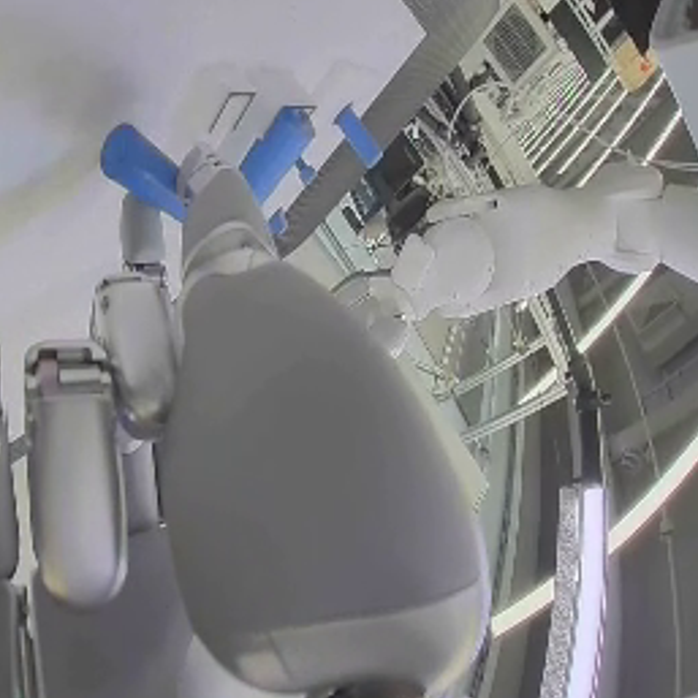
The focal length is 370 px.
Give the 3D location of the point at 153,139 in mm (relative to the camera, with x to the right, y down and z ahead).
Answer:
(-74, -67, 119)

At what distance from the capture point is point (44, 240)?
104mm

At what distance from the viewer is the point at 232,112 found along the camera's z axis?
0.130 metres

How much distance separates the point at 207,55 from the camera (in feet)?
0.356

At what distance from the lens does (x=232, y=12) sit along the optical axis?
101 millimetres

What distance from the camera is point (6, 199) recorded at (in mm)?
74

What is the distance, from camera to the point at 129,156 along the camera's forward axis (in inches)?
3.86

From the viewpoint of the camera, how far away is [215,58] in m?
0.114

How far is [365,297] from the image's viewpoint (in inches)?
17.26

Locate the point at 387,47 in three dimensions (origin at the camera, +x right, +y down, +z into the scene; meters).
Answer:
(0.042, -0.181, 0.250)

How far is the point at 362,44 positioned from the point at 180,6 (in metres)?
0.161

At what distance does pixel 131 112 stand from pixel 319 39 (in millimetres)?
109

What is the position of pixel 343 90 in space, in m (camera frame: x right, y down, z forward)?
(0.004, -0.148, 0.243)

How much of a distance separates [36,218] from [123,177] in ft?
0.122

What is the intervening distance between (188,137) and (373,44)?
6.32 inches

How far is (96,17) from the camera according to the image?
6.1 centimetres

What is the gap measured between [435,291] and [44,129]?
396 millimetres

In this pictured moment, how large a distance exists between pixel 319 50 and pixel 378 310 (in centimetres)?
28.2
